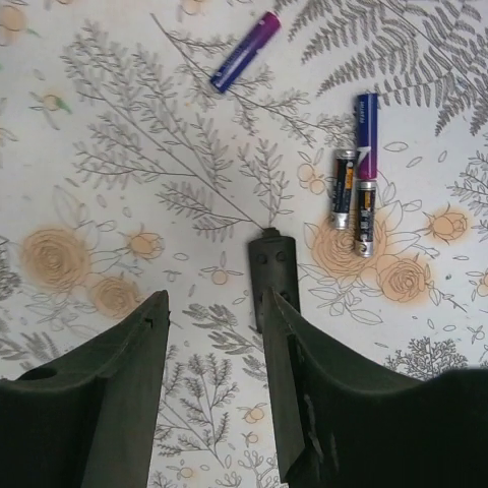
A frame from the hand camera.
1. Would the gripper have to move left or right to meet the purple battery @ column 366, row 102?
right
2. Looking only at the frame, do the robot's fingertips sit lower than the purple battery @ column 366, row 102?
yes
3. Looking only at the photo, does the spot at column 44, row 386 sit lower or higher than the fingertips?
lower
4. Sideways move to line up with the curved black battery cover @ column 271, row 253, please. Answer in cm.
3.1 right
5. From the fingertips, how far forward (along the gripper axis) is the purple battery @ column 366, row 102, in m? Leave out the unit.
0.102
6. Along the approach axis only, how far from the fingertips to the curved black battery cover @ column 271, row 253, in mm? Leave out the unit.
62
